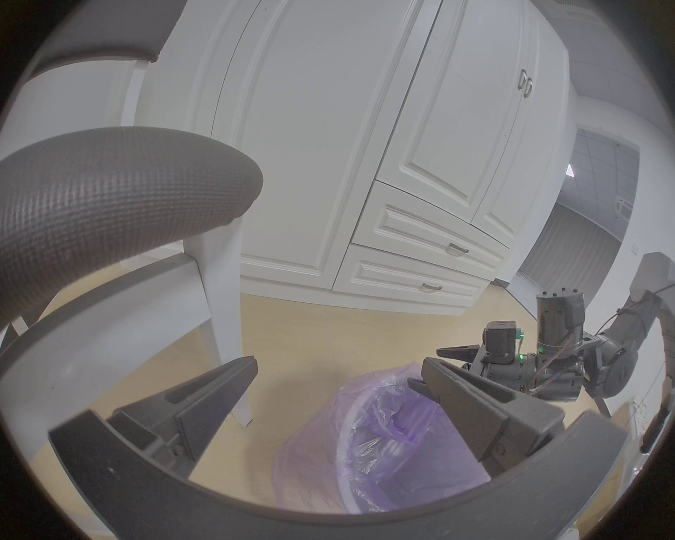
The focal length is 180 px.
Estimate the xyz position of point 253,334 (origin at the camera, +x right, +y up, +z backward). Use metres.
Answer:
(-0.232, -0.178, -0.464)

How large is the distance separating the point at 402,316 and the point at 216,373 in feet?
2.516

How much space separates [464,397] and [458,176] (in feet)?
1.955

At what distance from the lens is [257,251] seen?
0.483 m

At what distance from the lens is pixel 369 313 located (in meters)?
0.698

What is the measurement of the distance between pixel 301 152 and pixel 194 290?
39.4 centimetres

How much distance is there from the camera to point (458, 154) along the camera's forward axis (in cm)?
40.3

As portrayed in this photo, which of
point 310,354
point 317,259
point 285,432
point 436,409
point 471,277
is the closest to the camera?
point 436,409

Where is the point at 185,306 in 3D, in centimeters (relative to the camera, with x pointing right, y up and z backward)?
(-7.8, -1.9, -7.7)

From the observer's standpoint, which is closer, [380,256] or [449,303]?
[380,256]

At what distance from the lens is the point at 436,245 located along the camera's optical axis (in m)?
0.562

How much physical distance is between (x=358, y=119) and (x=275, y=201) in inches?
10.80

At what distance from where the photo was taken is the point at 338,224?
47.8 centimetres

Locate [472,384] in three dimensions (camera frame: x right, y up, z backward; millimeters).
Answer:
(59, -50, -59)

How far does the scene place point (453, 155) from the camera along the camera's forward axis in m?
0.403

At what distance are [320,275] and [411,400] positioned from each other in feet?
1.367

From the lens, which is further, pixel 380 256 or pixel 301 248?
pixel 380 256

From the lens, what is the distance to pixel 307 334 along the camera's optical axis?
52.6cm

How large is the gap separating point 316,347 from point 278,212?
383 millimetres

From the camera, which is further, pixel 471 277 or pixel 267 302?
pixel 471 277

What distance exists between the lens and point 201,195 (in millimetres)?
42

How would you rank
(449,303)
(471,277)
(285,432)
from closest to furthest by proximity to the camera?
(285,432) < (471,277) < (449,303)

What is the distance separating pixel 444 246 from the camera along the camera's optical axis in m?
0.570
